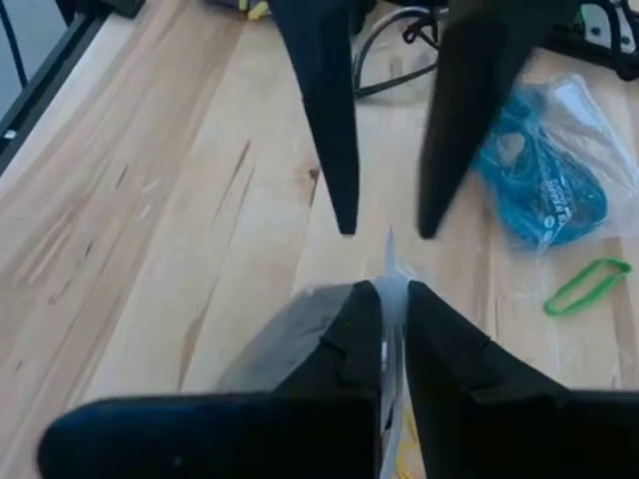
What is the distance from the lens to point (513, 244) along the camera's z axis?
0.978 ft

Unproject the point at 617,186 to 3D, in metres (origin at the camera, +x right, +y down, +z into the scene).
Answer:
(0.219, -0.039, 0.301)

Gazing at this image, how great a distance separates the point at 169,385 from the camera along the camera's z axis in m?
0.232

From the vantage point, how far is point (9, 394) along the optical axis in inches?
8.74

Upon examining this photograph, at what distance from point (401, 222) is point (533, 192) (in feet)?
0.289

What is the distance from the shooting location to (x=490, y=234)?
11.79 inches

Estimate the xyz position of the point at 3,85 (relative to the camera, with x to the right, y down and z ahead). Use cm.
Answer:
(-84.8, -41.4, 122.5)

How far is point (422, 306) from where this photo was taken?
0.292ft

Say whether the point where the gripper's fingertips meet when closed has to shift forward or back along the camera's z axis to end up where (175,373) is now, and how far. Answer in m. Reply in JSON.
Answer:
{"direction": "forward", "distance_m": 0.127}

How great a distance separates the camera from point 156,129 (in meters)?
0.301

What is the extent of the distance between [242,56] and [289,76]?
0.131ft

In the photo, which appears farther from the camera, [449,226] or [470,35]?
[449,226]

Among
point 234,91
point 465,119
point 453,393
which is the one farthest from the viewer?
point 234,91

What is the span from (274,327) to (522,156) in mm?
199

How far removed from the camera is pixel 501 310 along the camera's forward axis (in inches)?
10.81

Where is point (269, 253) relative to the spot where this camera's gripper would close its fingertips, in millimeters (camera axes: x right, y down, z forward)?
(-49, -9, 164)

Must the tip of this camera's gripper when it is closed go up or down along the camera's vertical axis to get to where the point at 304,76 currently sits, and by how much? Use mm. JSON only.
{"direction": "up", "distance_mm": 51}

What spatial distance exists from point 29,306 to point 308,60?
0.747 ft

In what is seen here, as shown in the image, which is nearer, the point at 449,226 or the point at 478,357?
the point at 478,357

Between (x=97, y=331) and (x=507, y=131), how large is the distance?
0.286 metres

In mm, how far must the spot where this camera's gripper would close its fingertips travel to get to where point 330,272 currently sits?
164

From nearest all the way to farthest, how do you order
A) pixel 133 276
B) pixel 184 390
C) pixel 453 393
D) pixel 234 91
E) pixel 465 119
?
pixel 453 393 < pixel 465 119 < pixel 184 390 < pixel 133 276 < pixel 234 91

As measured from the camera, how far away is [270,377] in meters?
0.240

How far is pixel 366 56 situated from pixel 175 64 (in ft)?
0.493

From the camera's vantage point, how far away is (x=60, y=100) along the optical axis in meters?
0.301

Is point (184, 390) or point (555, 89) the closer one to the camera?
point (184, 390)

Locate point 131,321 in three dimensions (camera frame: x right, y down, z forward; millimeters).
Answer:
(-102, 45, 244)
